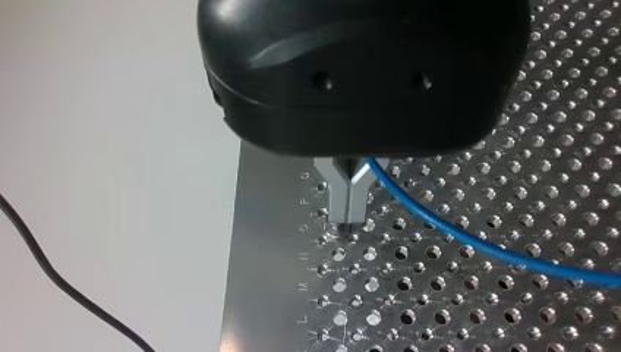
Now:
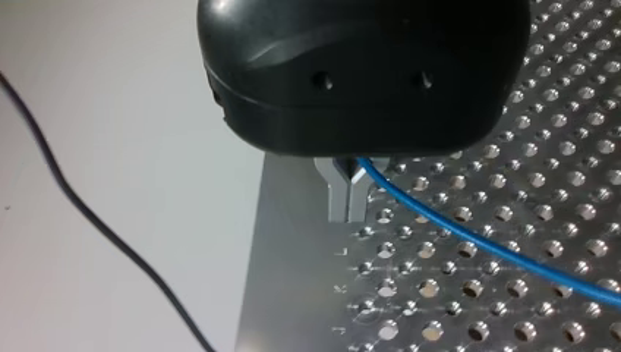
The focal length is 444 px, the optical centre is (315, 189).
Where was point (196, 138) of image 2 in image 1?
[169, 204]
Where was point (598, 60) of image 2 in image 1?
[526, 134]
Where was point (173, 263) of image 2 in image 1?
[153, 331]
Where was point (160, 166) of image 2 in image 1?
[136, 233]
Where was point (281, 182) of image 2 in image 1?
[249, 251]
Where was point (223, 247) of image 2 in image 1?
[197, 315]
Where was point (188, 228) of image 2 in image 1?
[165, 296]
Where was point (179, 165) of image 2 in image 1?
[154, 231]
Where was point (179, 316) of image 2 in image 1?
out of view
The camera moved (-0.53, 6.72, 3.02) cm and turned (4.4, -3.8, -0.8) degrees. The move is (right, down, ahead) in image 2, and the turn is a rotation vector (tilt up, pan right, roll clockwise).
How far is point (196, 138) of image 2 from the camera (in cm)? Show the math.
Same point in image 1: (169, 204)
Lens distortion: small
With the camera's turn undone = (169, 204) rotated by (-4.4, 3.8, 0.8) degrees = (200, 236)
Shift in y = 236 - 138 = 98 px
Pixels from centre = 236 - 189 = 47 px
Depth = (focal length * move down - pixels from centre * move ahead) / shift = (444 * 6.72 - 47 * 3.02) / 98 = (2983.68 - 141.94) / 98 = 2841.74 / 98 = 29.0 cm
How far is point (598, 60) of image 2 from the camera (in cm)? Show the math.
Same point in image 1: (526, 134)
Lens distortion: small
With the camera's turn undone = (526, 134) rotated by (-4.4, 3.8, 0.8) degrees = (562, 170)
Shift in y = 170 - 60 = 110 px
Pixels from centre = 170 - 189 = -19 px
Depth = (focal length * move down - pixels from centre * move ahead) / shift = (444 * 6.72 - (-19) * 3.02) / 110 = (2983.68 - (-57.38)) / 110 = 3041.06 / 110 = 27.6 cm
